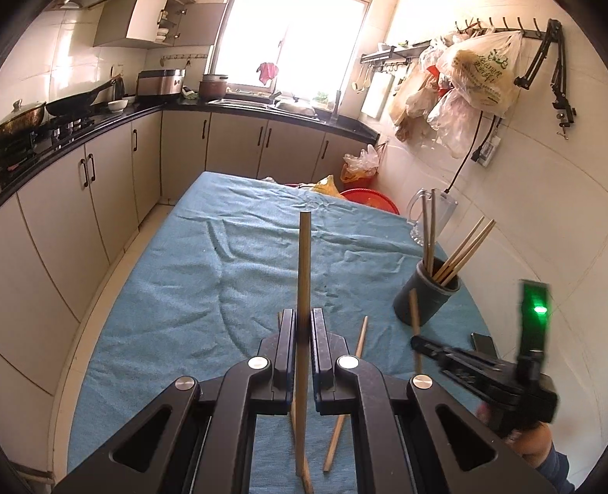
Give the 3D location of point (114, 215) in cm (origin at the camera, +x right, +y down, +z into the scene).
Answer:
(-100.0, -17.7, 95.9)

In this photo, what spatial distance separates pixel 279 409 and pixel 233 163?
159.7 cm

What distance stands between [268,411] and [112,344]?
26.4 cm

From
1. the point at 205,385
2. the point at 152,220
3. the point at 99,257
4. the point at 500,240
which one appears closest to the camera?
the point at 205,385

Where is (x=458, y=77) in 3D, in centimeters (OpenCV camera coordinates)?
(46.3, -51.7, 46.5)

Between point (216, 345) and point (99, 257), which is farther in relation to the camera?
point (99, 257)

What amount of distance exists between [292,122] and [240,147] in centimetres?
36.0

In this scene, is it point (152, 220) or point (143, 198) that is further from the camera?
point (152, 220)

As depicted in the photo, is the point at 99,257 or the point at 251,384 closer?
the point at 251,384

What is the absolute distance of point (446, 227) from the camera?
754mm

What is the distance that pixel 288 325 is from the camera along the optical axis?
99 mm

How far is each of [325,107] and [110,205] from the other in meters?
1.72

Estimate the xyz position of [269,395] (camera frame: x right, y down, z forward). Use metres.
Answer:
(-0.011, 0.045, 0.062)

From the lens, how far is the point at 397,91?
42.40 inches

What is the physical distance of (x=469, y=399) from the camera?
0.842 feet

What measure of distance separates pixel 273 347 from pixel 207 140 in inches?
62.06

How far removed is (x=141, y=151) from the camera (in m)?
1.08

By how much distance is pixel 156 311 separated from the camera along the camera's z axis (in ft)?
0.84

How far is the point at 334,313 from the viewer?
1.134ft

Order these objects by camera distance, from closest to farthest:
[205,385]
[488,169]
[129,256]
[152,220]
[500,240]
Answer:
1. [205,385]
2. [500,240]
3. [488,169]
4. [129,256]
5. [152,220]

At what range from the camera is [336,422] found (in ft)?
0.70

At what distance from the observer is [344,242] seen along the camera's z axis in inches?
19.61

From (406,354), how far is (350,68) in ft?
6.63
